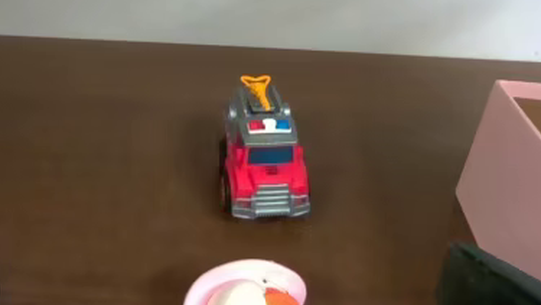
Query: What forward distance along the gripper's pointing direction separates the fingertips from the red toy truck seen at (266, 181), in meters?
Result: Around 0.205 m to go.
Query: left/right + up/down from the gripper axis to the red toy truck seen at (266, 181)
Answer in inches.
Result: Move 1.3 in right and 4.9 in down.
